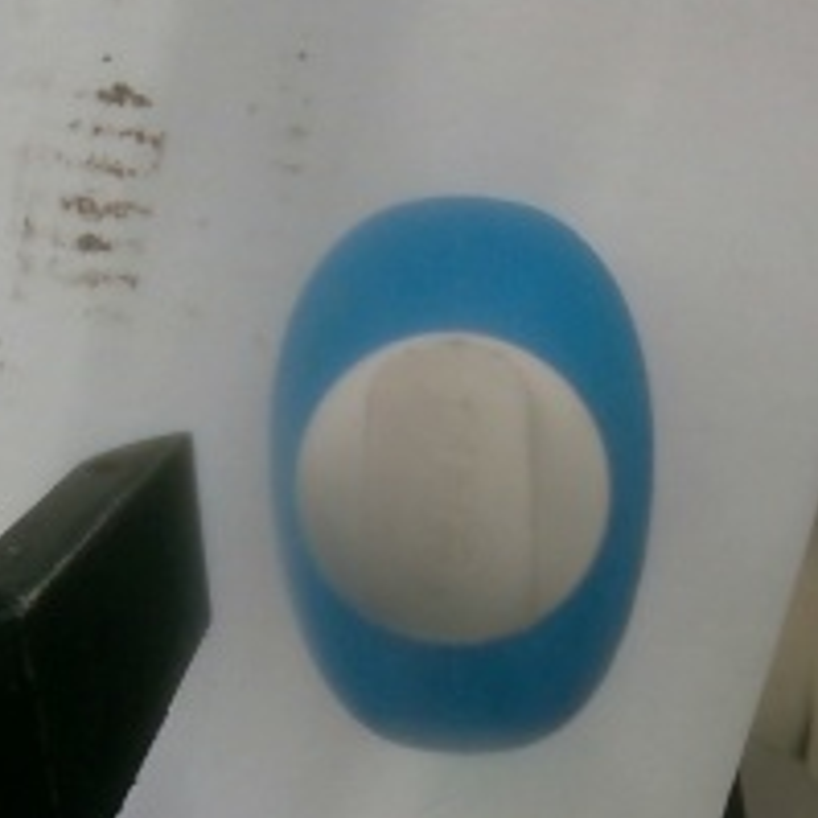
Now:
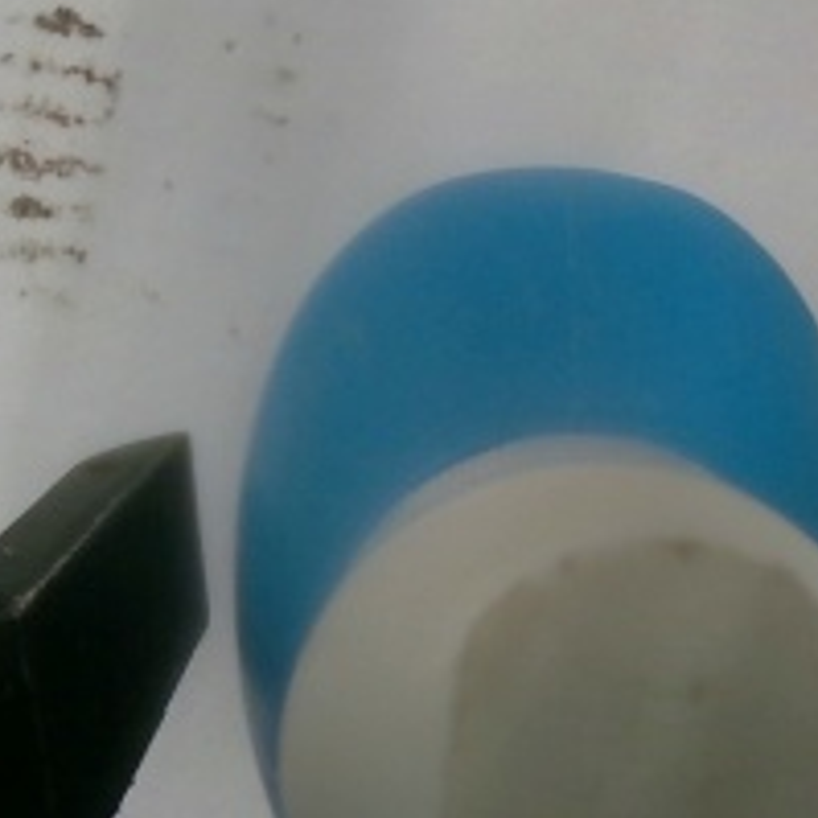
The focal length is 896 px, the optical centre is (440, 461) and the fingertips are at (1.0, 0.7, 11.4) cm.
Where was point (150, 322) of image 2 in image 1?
[190, 334]
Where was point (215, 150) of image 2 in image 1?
[241, 193]
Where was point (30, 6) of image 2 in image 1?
[93, 83]
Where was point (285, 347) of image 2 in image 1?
[283, 351]
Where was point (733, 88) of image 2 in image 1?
[662, 133]
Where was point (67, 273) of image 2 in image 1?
[122, 295]
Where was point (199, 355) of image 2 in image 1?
[230, 360]
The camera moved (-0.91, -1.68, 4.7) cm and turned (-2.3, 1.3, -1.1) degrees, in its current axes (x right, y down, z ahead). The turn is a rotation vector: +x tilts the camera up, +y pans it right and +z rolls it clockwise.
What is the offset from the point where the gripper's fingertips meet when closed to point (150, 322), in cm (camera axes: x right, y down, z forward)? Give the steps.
In image 1: (190, 334)
Lens distortion: small
With the camera's turn undone = (190, 334) rotated by (2.3, -1.3, 1.1) degrees = (169, 291)
Shift in y = 291 - 322 = -31 px
Pixels from centre = 291 - 461 = -170 px
Depth = (focal length × move down - pixels from centre × move ahead) / shift = (896 × (-1.68) - (-170) × 4.7) / (-31) = (-1505.28 - (-799)) / (-31) = -706.28 / (-31) = 22.8 cm
Right of the camera = (x - centre x) × depth / focal length = (150 - 440) × 22.8 / 896 = -7.4 cm
Down from the camera = (y - centre y) × depth / focal length = (322 - 461) × 22.8 / 896 = -3.5 cm
Offset = (right, down, depth) - fingertips = (-7.4, -3.5, 22.8) - (1.0, 0.7, 11.4) = (-8.4, -4.2, 11.4) cm
Between the fingers? no
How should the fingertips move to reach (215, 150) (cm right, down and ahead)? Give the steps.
In image 1: (241, 193)
Lens distortion: small
With the camera's turn undone = (241, 193) rotated by (2.3, -1.3, 1.1) degrees = (222, 148)
Shift in x = 222 - 215 = 7 px, too small to triangulate
Estimated depth ≈ 22.1 cm
Right of the camera = (x - centre x) × depth / focal length = (215 - 440) × 22.1 / 896 = -5.5 cm
Down from the camera = (y - centre y) × depth / focal length = (150 - 461) × 22.1 / 896 = -7.7 cm
Offset = (right, down, depth) - fingertips = (-5.5, -7.7, 22.1) - (1.0, 0.7, 11.4) = (-6.5, -8.4, 10.7) cm
Between the fingers? no
